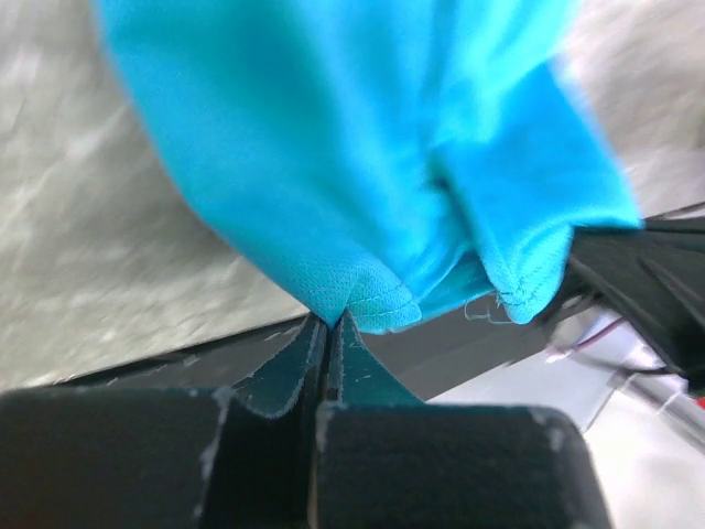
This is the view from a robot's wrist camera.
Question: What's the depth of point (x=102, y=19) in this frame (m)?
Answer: The depth is 0.119 metres.

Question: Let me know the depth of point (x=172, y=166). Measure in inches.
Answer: The camera is 5.8 inches from point (x=172, y=166).

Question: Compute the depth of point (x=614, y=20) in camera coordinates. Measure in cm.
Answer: Approximately 24.4 centimetres.

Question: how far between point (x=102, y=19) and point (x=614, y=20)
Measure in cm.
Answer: Somewhere around 26.3 centimetres.

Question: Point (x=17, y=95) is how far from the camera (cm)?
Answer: Roughly 11.9 centimetres.

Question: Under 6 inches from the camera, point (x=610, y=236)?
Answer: No

